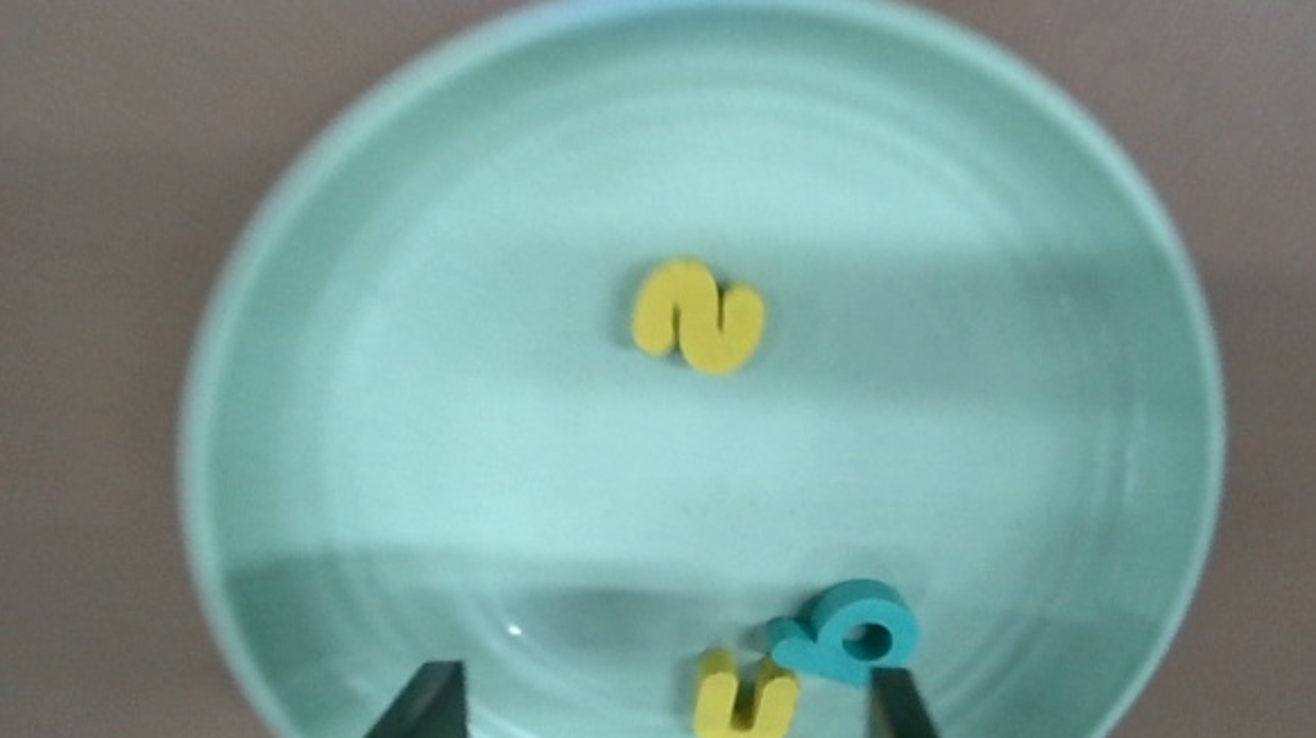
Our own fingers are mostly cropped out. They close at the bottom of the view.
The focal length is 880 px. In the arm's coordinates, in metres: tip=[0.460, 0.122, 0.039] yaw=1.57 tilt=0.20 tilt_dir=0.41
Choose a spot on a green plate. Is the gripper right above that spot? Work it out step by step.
Green plate: at (454, 404)
Going straight down, the gripper lands at: (667, 597)
Gap right in the picture ≈ -0.043 m
Gap up in the picture ≈ 0.049 m
Picture right, in the arm's axes = (cos(yaw), sin(yaw)) = (cos(1.57), sin(1.57)) = (0.001, 1.000)
Picture up, in the arm's axes = (-sin(yaw), cos(yaw)) = (-1.000, 0.001)
Move = gap right × picture right + gap up × picture up = -0.043 × (0.001, 1.000) + 0.049 × (-1.000, 0.001) = (-0.049, -0.043) m
Target = tip + move = (0.460, 0.122) + (-0.049, -0.043) = (0.411, 0.079) m
Distance to move = √((-0.049)² + (-0.043)²) = 0.065 m
Lined up (within 0.02 m)? 0.065 ≥ 0.02, so no
